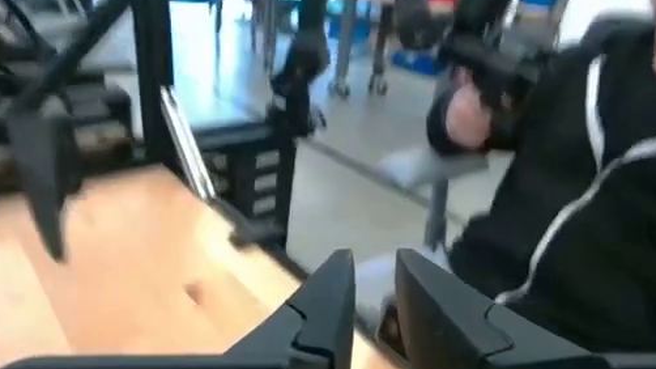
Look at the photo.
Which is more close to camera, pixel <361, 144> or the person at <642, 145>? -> In the comparison between pixel <361, 144> and the person at <642, 145>, the closer to the camera is the person at <642, 145>.
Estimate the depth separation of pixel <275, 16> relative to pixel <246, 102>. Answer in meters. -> The depth gap between pixel <246, 102> and the farther pixel <275, 16> is 1.04 m.
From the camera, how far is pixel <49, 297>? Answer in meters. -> From the look of it, pixel <49, 297> is 0.35 m from the camera.
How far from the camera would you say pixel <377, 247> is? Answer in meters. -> The camera's distance to pixel <377, 247> comes out to 1.91 m.
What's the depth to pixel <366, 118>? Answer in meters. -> The camera's distance to pixel <366, 118> comes out to 3.70 m.
